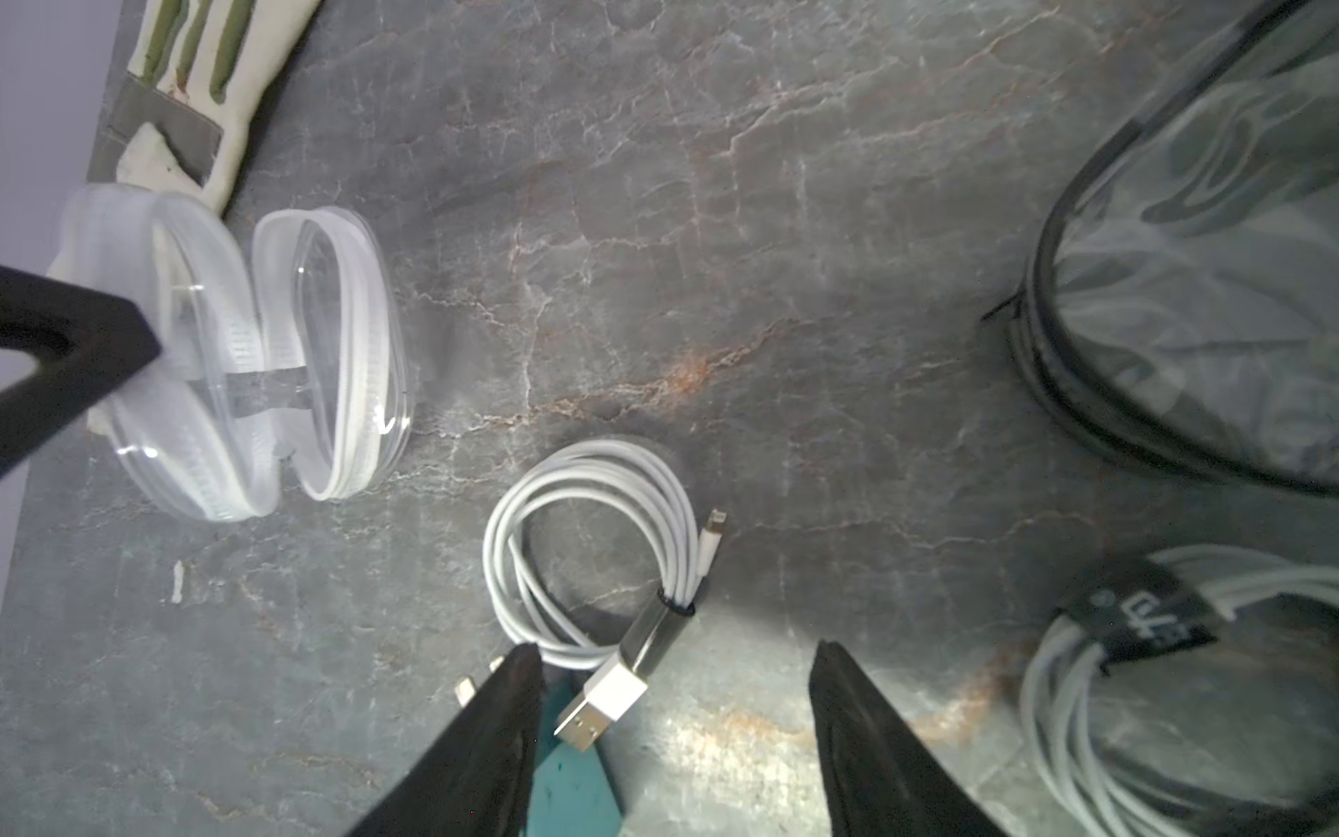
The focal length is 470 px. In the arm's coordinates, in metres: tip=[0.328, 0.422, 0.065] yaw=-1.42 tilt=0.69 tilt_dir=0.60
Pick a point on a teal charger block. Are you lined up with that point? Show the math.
Teal charger block: pixel (574, 806)
Going straight down, the gripper lands at: (732, 610)
Gap right in the image ≈ -0.041 m
Gap up in the image ≈ -0.048 m
Image right, in the arm's axes = (cos(yaw), sin(yaw)) = (cos(-1.42), sin(-1.42)) = (0.150, -0.989)
Image up, in the arm's axes = (-sin(yaw), cos(yaw)) = (0.989, 0.150)
Move = gap right × image right + gap up × image up = -0.041 × (0.150, -0.989) + (-0.048) × (0.989, 0.150) = (-0.054, 0.033) m
New position = tip + move = (0.328, 0.422) + (-0.054, 0.033) = (0.274, 0.455) m
Distance to move = √((-0.054)² + 0.033²) = 0.063 m
Lined up (within 0.02 m)? 0.063 ≥ 0.02, so no
